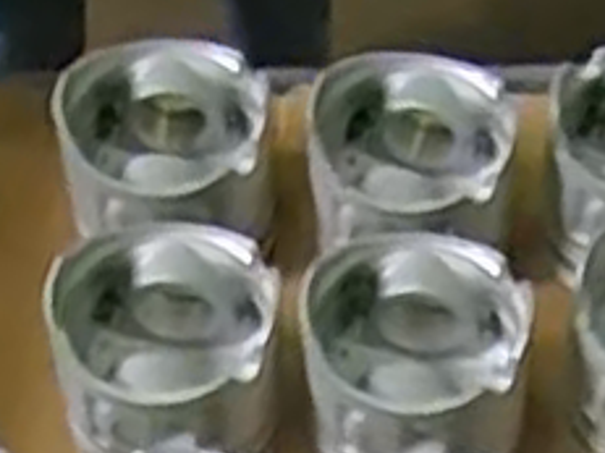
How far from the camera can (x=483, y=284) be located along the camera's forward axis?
0.69 m

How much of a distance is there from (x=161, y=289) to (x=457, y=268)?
127 mm

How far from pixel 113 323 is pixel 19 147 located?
5.90 inches

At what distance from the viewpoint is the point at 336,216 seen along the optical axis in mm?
742

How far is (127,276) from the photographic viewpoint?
2.314 ft

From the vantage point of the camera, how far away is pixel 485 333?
70.8 centimetres

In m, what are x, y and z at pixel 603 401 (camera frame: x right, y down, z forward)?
(0.123, 0.072, 0.673)

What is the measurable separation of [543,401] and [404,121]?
15.4 centimetres

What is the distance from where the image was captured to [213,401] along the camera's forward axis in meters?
0.67

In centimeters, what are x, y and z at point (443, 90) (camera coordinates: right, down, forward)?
(6.5, -6.2, 76.3)

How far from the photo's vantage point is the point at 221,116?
79.2 cm

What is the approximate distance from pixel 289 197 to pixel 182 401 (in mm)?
185

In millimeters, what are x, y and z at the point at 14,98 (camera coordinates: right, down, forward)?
(-145, -65, 862)

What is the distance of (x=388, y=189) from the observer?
0.73m

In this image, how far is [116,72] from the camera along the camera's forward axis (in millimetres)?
771

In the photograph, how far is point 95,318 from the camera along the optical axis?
723mm
